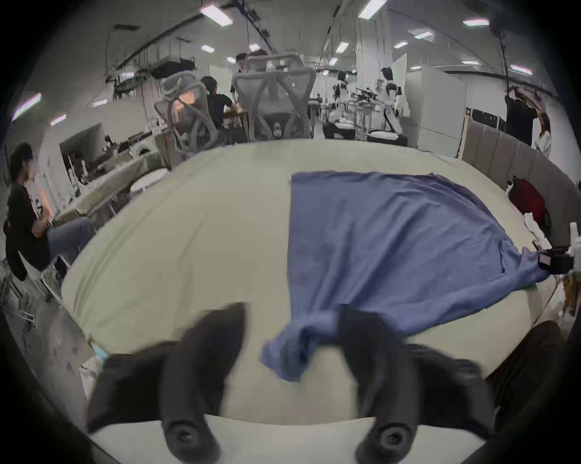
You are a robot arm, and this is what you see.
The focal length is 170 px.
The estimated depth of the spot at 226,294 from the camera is 20.6 cm.
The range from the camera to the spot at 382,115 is 234.2 cm.
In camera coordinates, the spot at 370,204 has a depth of 33.4 cm.
